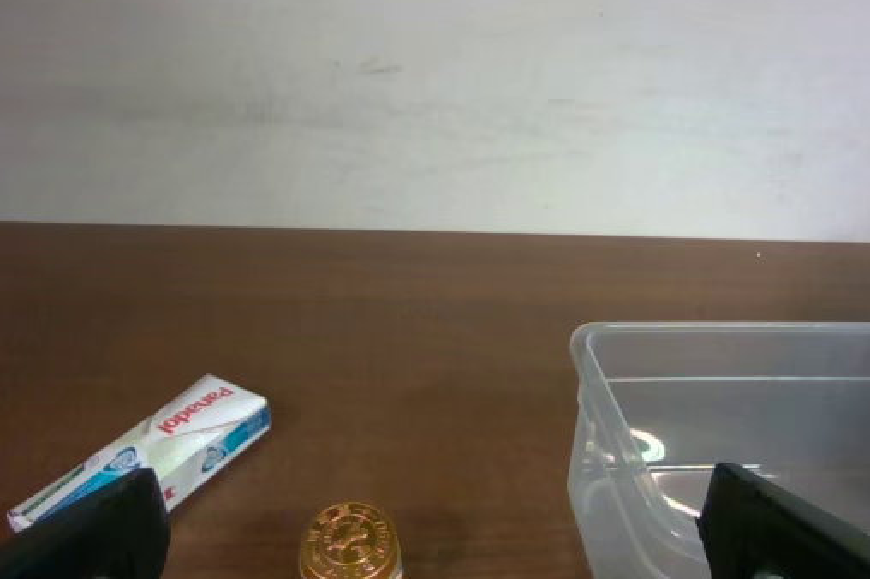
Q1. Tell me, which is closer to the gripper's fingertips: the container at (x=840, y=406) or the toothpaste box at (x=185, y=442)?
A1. The toothpaste box

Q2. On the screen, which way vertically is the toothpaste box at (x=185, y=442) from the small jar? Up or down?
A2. Up

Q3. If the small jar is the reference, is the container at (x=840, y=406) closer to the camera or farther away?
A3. Farther

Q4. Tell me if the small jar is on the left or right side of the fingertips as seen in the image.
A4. Left

